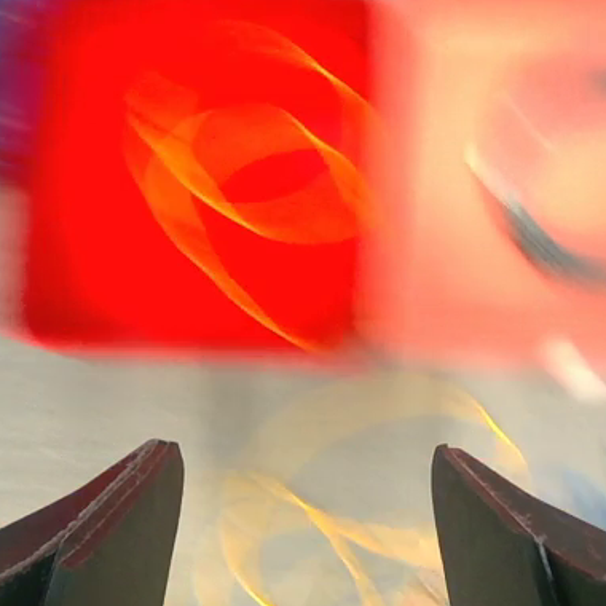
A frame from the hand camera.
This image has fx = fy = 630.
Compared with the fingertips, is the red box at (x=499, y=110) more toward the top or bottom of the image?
The red box at (x=499, y=110) is nearer the top of the image than the fingertips.

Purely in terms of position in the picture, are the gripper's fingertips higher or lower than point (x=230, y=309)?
The gripper's fingertips are lower in the picture.

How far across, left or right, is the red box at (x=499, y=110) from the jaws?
It comes to 104mm to the right.

